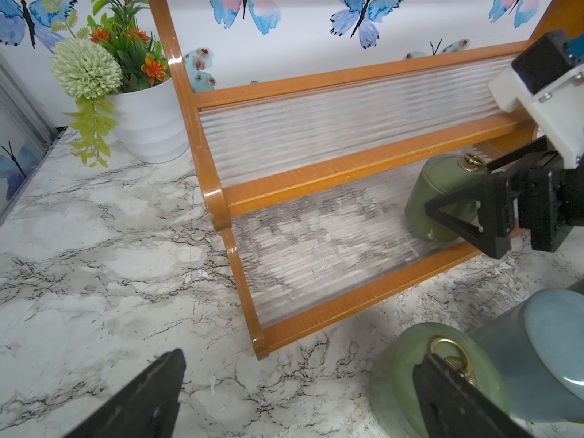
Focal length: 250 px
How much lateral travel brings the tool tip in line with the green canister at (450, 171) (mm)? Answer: 160 to the right
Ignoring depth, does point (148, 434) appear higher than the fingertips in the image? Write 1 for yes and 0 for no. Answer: 0
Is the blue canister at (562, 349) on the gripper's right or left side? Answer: right
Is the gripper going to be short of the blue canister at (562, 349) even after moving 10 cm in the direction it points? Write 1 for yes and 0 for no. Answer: 0
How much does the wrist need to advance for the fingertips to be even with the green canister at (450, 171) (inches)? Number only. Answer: 7.4
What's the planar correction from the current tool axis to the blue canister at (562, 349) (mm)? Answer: 179 to the right, 57 down
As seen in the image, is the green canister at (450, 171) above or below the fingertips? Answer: above
